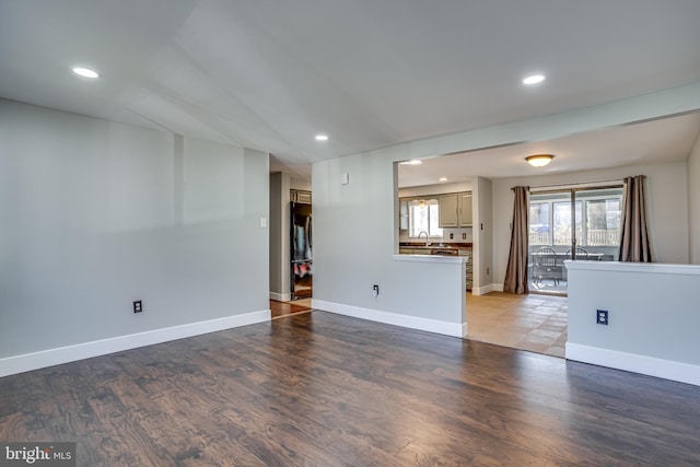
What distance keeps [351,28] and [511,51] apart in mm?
1024

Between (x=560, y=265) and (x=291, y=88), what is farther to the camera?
(x=560, y=265)

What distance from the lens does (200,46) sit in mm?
2166

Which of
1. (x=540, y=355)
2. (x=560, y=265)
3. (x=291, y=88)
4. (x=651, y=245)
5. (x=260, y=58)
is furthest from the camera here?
(x=560, y=265)

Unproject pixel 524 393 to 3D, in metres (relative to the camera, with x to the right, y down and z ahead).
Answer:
(1.24, 1.13, 2.47)

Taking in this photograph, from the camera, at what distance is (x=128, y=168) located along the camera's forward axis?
11.7 ft

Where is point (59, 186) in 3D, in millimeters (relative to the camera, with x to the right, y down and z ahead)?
(-2638, -427, 3168)

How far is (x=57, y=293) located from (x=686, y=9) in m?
4.83

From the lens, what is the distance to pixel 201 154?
13.6 feet

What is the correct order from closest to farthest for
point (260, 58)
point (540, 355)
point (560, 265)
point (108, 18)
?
point (108, 18)
point (260, 58)
point (540, 355)
point (560, 265)

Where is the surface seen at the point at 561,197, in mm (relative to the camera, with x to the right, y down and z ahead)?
(4080, -696, 6723)

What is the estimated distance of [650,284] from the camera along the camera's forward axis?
284cm

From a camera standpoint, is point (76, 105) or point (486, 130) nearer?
point (76, 105)

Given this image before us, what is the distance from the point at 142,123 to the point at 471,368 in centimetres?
389

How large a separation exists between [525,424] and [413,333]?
204 centimetres

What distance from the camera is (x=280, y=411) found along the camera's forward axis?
7.28ft

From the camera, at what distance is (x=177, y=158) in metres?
3.93

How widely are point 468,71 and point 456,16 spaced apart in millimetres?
656

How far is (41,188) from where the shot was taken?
3.07 m

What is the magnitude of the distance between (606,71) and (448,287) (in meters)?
2.41

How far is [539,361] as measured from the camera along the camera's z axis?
3.12 m

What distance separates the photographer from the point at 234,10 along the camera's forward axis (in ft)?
5.98
